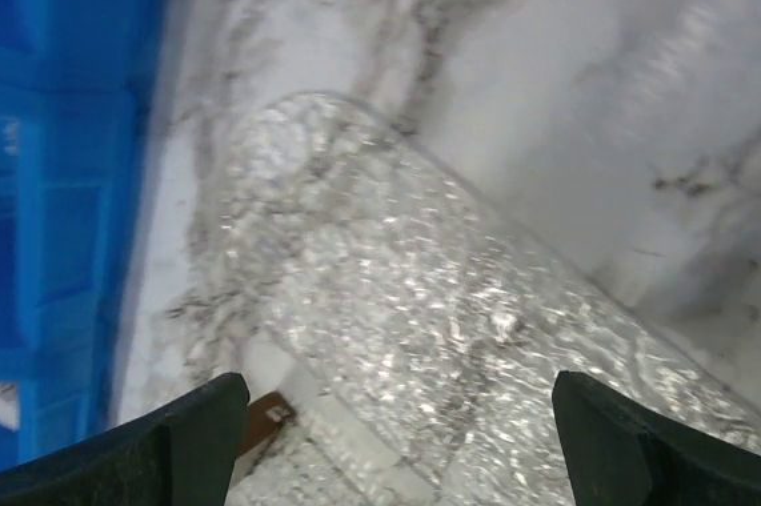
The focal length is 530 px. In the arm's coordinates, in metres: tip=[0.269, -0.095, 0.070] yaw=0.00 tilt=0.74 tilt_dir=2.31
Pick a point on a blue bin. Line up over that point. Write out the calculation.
Blue bin: pixel (76, 59)
Where the gripper would land: (483, 320)
Gap right in the picture ≈ -0.149 m
Gap up in the picture ≈ 0.092 m
Picture right, in the arm's axes = (cos(yaw), sin(yaw)) = (cos(0.00), sin(0.00)) = (1.000, 0.000)
Picture up, in the arm's axes = (-sin(yaw), cos(yaw)) = (0.000, 1.000)
Move = gap right * picture right + gap up * picture up = -0.149 * (1.000, 0.000) + 0.092 * (0.000, 1.000) = (-0.149, 0.092) m
New position = tip + move = (0.269, -0.095) + (-0.149, 0.092) = (0.120, -0.003) m
Length of the move = sqrt((-0.149)^2 + 0.092^2) = 0.175 m
Already lined up (within 0.02 m)? 0.175 >= 0.02, so no
